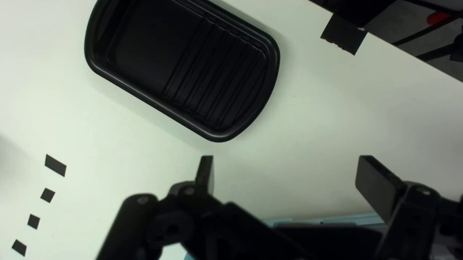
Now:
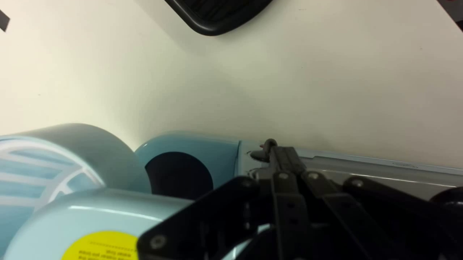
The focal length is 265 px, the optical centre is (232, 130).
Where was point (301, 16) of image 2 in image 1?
[296, 103]
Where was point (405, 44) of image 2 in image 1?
[397, 101]
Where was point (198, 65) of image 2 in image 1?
[221, 164]
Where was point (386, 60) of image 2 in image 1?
[384, 119]
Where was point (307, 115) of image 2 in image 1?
[328, 183]
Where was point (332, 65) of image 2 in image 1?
[336, 135]
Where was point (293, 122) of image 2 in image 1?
[317, 193]
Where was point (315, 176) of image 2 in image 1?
on the gripper
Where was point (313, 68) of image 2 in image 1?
[320, 142]
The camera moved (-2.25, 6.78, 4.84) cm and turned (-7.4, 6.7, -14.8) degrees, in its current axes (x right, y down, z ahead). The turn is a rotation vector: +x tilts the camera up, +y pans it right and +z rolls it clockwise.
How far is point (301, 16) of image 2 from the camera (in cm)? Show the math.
Match in image 1: (296, 103)
Lens distortion: small
With the camera's turn undone = (296, 103) rotated by (7.4, -6.7, 14.8) degrees = (274, 83)
Disparity in y = 83 - 16 = 67 px
Pixels from centre = 83 - 130 = -47 px
Depth = (focal length · move down - pixels from centre · move ahead) / disparity = (265 · 6.78 - (-47) · 4.84) / 67 = (1796.7 - (-227.48)) / 67 = 2024.18 / 67 = 30.2 cm
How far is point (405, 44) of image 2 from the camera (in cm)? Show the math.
Match in image 1: (397, 101)
Lens distortion: small
With the camera's turn undone = (397, 101) rotated by (7.4, -6.7, 14.8) degrees = (365, 107)
Disparity in y = 107 - 44 = 63 px
Pixels from centre = 107 - 130 = -23 px
Depth = (focal length · move down - pixels from centre · move ahead) / disparity = (265 · 6.78 - (-23) · 4.84) / 63 = (1796.7 - (-111.32)) / 63 = 1908.02 / 63 = 30.3 cm
